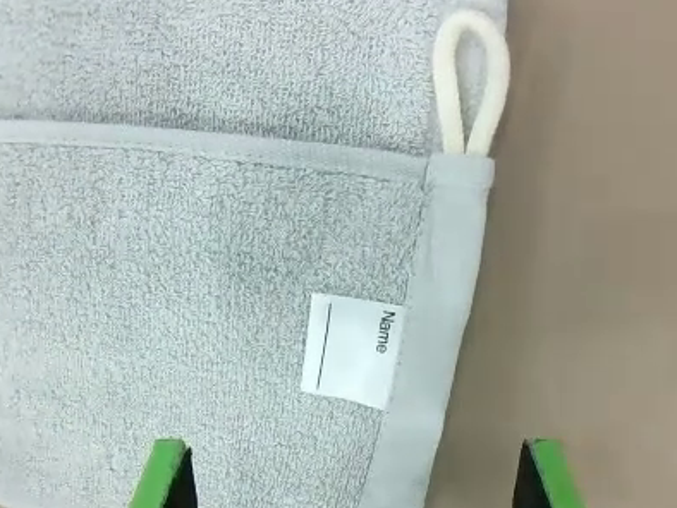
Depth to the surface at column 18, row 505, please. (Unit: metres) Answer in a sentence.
Measured from the camera, the surface at column 18, row 505 is 0.23 metres away.
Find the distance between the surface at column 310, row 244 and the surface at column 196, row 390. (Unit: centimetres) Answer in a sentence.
In the real scene, the surface at column 310, row 244 and the surface at column 196, row 390 are separated by 6 centimetres, point to point.
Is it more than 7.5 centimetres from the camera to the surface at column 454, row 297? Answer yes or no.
Yes
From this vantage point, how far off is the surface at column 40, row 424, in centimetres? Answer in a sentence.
The depth of the surface at column 40, row 424 is 21 centimetres.
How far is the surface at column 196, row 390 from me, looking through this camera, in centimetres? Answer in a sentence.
Along the camera's viewing axis, the surface at column 196, row 390 is 19 centimetres out.
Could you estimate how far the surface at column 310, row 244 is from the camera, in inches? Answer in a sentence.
Measured from the camera, the surface at column 310, row 244 is 7 inches away.
